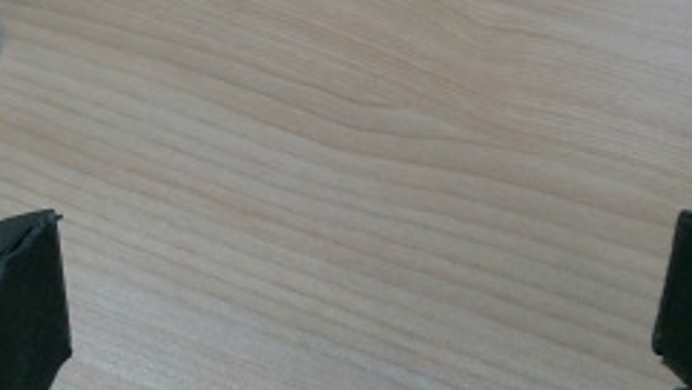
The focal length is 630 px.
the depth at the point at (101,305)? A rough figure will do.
Approx. 14 centimeters.
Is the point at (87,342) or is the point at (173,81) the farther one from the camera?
The point at (173,81).
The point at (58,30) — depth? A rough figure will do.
Approx. 19 centimeters.
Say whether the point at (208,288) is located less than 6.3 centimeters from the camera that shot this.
No.
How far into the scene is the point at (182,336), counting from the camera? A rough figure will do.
Approx. 14 centimeters.
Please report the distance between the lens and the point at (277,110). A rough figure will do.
Approx. 18 centimeters.
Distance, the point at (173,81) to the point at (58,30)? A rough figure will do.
Approx. 4 centimeters.
